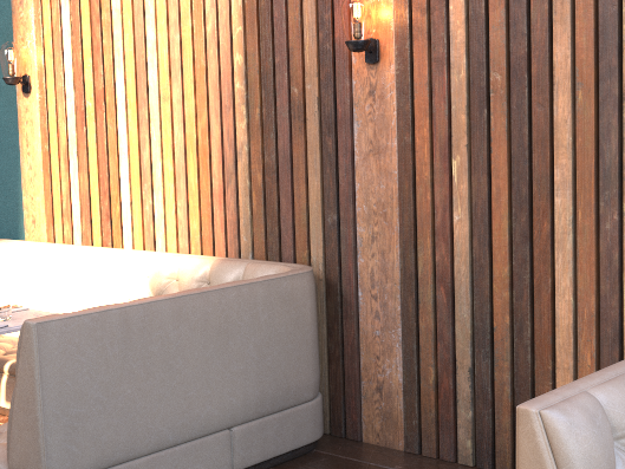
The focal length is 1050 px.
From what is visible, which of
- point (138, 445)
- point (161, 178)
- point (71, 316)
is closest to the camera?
point (71, 316)

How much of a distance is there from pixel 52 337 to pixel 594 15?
7.81 ft

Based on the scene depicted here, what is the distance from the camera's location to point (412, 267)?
15.5 ft

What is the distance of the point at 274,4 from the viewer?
5.11 metres

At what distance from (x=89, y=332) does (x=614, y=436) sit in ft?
6.71

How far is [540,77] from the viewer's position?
422cm

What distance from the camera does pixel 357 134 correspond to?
4.87m

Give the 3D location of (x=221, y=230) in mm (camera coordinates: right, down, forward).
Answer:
(-482, -19, 5510)

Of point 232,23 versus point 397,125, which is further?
point 232,23

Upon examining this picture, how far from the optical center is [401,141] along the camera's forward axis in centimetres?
469

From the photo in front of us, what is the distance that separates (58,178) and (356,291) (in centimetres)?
237

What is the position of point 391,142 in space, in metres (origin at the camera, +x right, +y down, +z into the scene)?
(0.36, -0.42, 4.75)

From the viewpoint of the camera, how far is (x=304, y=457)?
4814 mm

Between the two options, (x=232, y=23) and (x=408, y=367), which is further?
(x=232, y=23)

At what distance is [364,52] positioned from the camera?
15.7ft

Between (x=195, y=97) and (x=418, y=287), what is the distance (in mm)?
1694

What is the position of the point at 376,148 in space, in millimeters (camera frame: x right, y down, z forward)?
(291, -396, 4807)

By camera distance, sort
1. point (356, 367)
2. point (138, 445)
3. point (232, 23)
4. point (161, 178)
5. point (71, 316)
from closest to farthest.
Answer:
point (71, 316) < point (138, 445) < point (356, 367) < point (232, 23) < point (161, 178)

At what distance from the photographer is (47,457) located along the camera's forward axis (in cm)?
374

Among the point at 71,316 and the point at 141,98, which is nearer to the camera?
the point at 71,316

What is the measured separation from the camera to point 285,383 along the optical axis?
15.4 ft

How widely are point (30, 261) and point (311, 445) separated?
2.36 meters

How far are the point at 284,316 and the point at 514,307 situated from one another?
3.31ft
